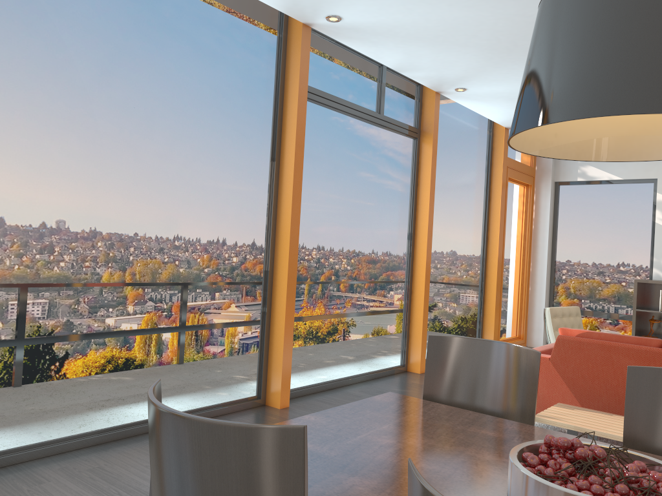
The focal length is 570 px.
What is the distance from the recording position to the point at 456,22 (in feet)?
14.7

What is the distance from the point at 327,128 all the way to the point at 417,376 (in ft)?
9.26

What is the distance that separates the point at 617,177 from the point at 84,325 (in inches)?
297

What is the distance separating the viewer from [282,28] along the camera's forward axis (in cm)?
474

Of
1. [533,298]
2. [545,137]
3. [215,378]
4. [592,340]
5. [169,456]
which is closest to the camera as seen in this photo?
[169,456]

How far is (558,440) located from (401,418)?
70 cm

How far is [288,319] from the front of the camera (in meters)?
4.66

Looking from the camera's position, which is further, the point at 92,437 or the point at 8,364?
the point at 92,437

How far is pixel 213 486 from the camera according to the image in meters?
1.09

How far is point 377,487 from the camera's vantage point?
4.71ft

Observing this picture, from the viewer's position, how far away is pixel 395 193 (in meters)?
6.20

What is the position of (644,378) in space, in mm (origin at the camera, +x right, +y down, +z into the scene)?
(1066, 462, 1948)

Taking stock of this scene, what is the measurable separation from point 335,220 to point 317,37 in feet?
5.43

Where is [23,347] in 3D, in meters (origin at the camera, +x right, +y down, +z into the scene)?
(-1.75, 0.60, 3.26)

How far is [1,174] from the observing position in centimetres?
314

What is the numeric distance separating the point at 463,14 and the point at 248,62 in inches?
66.3

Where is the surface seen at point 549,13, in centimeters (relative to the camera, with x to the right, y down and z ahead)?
(51, -53, 134)

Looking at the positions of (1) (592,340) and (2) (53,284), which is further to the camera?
(1) (592,340)

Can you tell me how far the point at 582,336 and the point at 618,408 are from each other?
1.67ft

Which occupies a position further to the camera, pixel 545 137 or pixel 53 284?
pixel 53 284

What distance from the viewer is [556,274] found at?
8852 mm

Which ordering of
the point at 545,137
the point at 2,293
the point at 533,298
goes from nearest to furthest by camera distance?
the point at 545,137
the point at 2,293
the point at 533,298

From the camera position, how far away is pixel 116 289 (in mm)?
3694
